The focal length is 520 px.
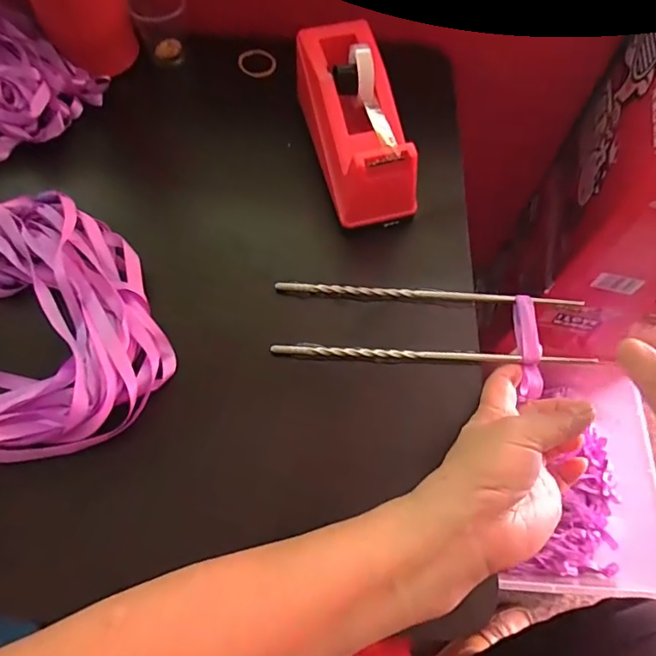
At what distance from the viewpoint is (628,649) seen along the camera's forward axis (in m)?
0.531

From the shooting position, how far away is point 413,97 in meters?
0.440

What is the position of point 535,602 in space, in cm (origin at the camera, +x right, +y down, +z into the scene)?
(39.2, 51.9, 98.0)

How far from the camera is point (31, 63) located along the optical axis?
430 mm

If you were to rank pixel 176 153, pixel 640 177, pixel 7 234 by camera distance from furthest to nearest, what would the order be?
pixel 176 153, pixel 640 177, pixel 7 234

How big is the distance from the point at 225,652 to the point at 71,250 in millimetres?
280

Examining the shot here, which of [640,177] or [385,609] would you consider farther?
[640,177]

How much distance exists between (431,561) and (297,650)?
0.253 ft

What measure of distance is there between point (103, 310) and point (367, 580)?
0.788ft

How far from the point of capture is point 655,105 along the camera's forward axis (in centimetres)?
42.7

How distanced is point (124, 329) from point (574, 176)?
503mm

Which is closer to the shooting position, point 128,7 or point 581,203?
point 128,7

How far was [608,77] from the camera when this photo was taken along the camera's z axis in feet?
1.774

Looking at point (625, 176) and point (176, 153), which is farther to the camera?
point (176, 153)

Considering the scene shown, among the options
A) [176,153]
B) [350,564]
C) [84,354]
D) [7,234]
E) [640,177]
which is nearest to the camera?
[350,564]

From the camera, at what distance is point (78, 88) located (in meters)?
0.450

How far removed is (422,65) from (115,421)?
1.236ft

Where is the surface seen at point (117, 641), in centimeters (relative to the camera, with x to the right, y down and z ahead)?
(-9.4, 14.0, 23.1)

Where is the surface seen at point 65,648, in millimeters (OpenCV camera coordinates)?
(-118, 144, 233)

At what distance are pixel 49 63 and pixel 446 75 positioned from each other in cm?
34.0

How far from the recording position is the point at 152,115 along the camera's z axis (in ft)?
1.696

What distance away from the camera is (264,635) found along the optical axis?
0.242 meters

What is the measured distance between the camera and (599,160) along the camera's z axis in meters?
0.521
